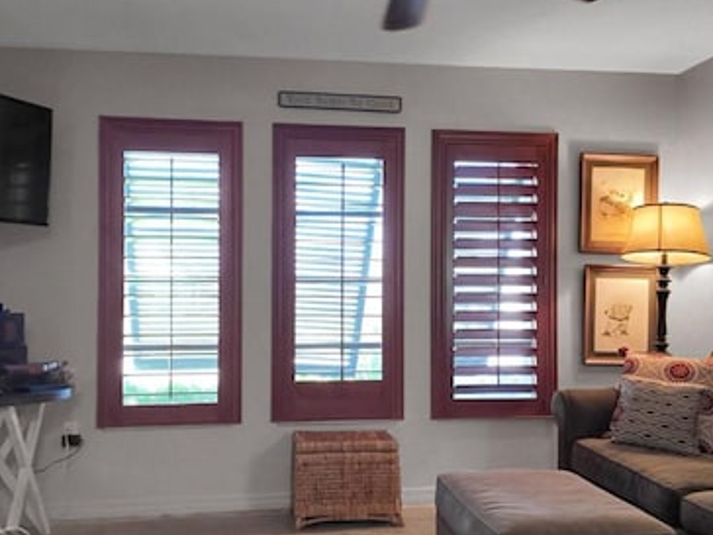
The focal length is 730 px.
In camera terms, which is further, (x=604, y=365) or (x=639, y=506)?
(x=604, y=365)

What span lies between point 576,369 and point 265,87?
2495mm

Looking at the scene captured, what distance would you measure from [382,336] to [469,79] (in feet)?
5.28

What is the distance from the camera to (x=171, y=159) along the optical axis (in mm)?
4044

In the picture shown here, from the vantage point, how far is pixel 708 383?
3.55 m

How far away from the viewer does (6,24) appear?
11.9ft

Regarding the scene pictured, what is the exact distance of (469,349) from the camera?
14.1 ft

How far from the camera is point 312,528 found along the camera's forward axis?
12.3ft

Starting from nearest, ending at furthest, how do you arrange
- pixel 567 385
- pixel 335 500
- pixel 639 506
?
1. pixel 639 506
2. pixel 335 500
3. pixel 567 385

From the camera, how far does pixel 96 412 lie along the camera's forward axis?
394cm

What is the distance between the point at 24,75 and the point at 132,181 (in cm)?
80

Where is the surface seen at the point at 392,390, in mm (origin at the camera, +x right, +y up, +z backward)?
(210, -718, -4226)

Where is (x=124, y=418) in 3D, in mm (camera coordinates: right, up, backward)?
(-1276, -829, -3960)

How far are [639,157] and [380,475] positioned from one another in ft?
8.10

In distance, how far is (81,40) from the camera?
12.6 feet

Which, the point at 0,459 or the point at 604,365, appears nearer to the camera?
the point at 0,459

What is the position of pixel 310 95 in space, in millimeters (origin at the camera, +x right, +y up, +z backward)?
(-266, 990, -4176)

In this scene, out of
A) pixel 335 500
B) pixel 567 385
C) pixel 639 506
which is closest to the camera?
pixel 639 506

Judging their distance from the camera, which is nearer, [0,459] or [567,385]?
[0,459]

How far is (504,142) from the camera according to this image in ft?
14.3

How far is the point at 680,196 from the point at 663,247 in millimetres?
798

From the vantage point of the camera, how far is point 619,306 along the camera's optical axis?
14.5 feet

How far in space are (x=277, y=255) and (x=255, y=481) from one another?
1.28m
